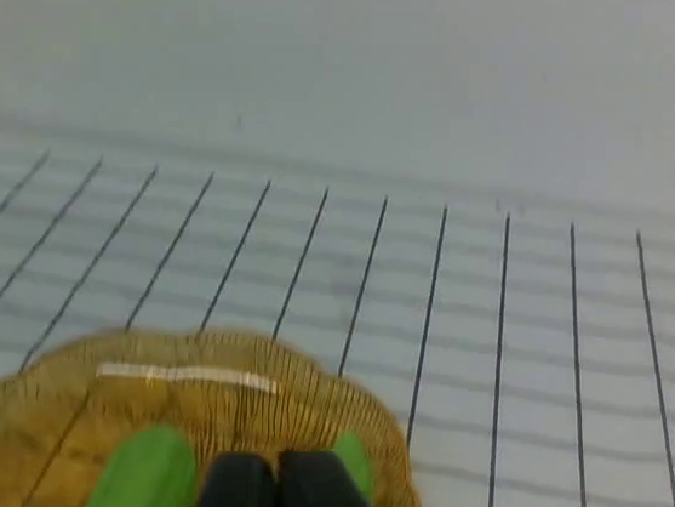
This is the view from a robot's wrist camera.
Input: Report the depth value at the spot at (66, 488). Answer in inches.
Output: Maybe 22.8 in.
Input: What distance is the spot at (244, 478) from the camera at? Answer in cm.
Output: 10.6 cm or so.
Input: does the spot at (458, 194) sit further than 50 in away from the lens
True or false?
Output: false
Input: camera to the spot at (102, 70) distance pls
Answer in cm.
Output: Depth: 88.7 cm.
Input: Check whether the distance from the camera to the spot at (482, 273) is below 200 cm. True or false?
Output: true
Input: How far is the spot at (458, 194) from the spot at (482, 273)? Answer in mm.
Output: They're about 114 mm apart.
